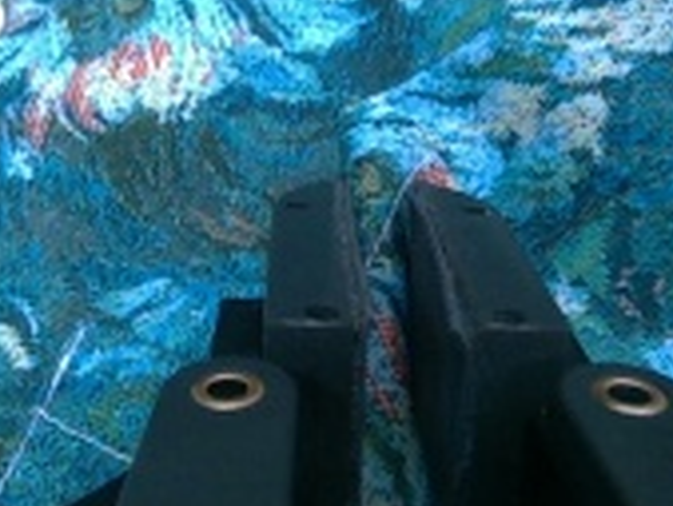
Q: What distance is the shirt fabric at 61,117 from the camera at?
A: 13.3 centimetres
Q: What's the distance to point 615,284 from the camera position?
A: 9.9 centimetres
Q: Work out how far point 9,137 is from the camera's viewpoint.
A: 12.9 centimetres
